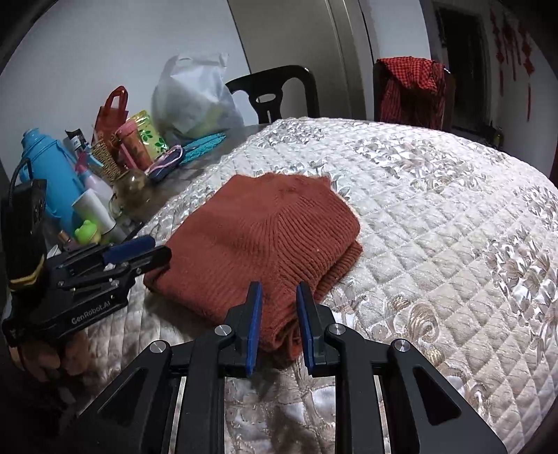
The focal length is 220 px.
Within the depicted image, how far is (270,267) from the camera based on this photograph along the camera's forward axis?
15.9 cm

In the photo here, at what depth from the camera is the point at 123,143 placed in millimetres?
509

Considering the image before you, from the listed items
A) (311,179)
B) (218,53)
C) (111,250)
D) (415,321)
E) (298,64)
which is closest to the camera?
(415,321)

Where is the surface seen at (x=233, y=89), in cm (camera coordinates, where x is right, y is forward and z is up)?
(-17.7, 70.5, 58.2)

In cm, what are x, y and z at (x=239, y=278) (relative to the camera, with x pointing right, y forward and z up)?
(-2.9, 16.0, -3.3)

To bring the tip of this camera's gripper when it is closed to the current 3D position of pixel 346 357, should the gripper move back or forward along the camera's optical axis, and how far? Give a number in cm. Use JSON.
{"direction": "back", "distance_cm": 6.7}

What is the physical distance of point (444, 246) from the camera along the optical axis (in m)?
0.172

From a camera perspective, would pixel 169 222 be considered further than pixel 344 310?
Yes

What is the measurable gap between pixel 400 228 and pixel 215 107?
712mm

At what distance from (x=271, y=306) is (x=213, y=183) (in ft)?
1.000

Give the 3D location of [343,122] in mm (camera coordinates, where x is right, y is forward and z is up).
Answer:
(169, 475, 284)

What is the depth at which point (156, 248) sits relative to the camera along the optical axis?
0.166m

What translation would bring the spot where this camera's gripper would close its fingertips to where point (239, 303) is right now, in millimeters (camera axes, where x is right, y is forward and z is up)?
(-27, 15, -12)

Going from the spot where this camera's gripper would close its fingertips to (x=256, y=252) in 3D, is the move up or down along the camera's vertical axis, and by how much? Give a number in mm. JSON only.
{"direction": "up", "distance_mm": 22}

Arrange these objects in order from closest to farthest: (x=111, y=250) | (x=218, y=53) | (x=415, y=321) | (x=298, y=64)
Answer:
1. (x=415, y=321)
2. (x=111, y=250)
3. (x=218, y=53)
4. (x=298, y=64)

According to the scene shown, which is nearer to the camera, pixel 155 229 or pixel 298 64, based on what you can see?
pixel 155 229

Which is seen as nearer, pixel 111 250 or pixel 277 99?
pixel 111 250

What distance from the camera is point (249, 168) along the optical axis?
0.388 meters

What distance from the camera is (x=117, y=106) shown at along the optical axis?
499 millimetres

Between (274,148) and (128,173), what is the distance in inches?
13.85

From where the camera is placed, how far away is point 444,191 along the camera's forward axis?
224 mm

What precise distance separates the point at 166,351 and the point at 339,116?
1.123 meters

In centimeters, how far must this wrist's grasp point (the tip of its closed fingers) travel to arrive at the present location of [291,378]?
6.9

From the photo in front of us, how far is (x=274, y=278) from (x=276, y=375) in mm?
76

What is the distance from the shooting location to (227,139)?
1.974 ft

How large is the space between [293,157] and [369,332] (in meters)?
0.324

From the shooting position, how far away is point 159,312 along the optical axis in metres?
0.199
